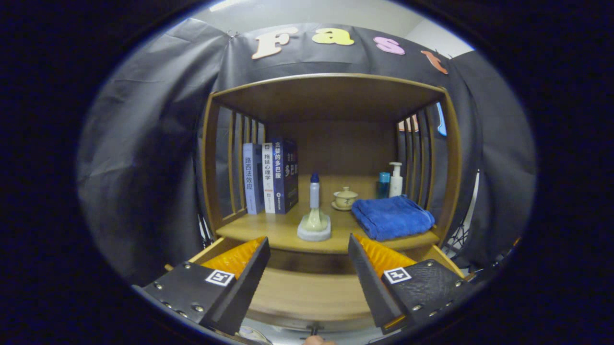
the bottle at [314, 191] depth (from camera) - 51.9 cm
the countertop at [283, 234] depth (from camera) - 34.2 cm
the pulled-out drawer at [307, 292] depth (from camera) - 25.6 cm
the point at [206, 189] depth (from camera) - 29.4 cm
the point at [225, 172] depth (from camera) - 63.9 cm
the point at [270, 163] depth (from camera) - 47.1 cm
